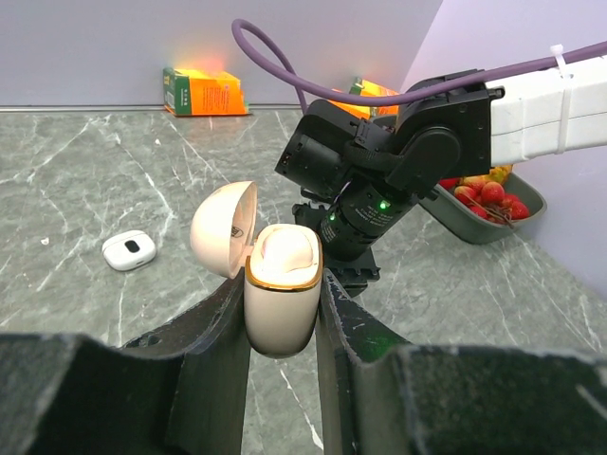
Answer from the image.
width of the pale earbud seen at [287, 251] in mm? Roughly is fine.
15 mm
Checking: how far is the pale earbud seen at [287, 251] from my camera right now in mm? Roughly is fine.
105 mm
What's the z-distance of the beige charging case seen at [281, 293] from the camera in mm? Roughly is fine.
98 mm
